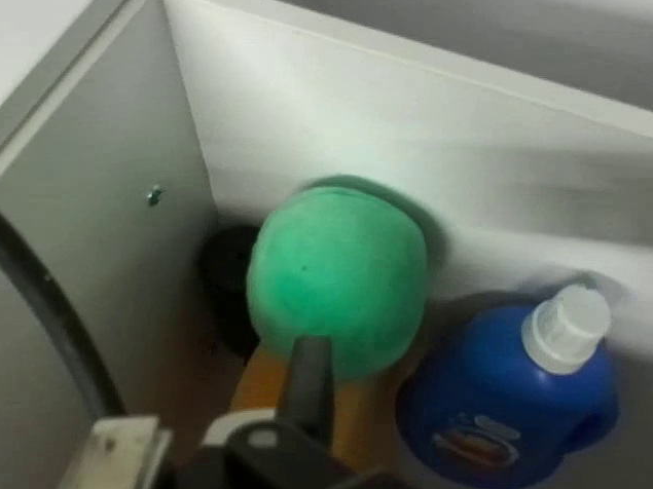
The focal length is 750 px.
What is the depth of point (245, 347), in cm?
33.9
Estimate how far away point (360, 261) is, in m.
0.238
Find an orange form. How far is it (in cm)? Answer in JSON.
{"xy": [260, 383], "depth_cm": 27.9}
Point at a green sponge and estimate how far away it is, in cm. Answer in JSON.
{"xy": [338, 273], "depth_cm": 23.6}
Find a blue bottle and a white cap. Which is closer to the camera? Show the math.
Blue bottle: pixel (495, 377), depth: about 27.1 cm
White cap: pixel (568, 327), depth: about 24.2 cm
Comparison: 24.2 < 27.1
Closer: white cap
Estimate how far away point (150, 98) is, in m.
0.237
